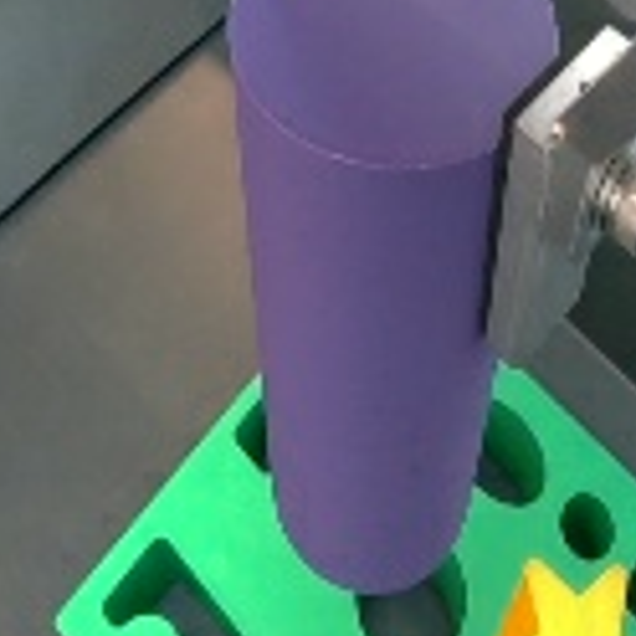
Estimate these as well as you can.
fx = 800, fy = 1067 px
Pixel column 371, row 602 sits 42.2 cm from the camera.
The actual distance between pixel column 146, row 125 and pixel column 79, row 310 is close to 11.7 cm.
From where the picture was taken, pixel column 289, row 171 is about 11.9 cm away.
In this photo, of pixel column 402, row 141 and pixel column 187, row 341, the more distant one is pixel column 187, row 341.
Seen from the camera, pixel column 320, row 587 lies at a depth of 37.8 cm.
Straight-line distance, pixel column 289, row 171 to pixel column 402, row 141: 1.7 cm.
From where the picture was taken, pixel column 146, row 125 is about 56.5 cm away.
